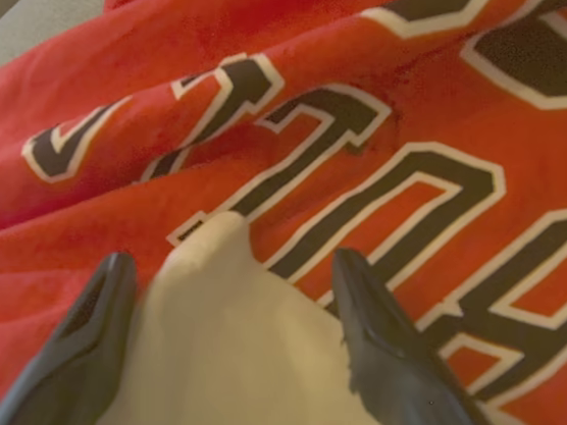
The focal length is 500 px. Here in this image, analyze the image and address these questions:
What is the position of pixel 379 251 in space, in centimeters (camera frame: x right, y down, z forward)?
(2.1, 0.9, 11.7)

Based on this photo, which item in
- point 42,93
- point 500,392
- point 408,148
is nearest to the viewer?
point 500,392

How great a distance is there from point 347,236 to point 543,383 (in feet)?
0.156

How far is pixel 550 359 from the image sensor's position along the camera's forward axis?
0.102m

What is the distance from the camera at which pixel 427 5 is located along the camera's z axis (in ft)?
0.366

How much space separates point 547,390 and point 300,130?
76mm

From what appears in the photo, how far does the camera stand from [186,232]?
125mm

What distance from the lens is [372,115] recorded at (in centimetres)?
12.8

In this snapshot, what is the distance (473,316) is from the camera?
108 mm

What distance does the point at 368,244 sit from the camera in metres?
0.119

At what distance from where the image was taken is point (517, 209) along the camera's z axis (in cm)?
11.4

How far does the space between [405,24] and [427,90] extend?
0.019 metres

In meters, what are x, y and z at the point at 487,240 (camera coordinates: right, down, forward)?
(0.043, 0.006, 0.113)

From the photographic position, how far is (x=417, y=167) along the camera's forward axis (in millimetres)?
123

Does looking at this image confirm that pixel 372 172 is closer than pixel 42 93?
Yes

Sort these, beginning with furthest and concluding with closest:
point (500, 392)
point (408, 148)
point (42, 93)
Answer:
point (42, 93)
point (408, 148)
point (500, 392)

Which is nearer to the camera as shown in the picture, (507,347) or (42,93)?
(507,347)

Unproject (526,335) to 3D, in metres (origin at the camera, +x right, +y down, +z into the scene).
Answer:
(0.047, 0.024, 0.104)

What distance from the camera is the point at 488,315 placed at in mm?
107

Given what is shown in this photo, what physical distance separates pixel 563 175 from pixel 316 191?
0.176ft

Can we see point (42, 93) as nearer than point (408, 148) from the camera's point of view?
No

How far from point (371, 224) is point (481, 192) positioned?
25 mm
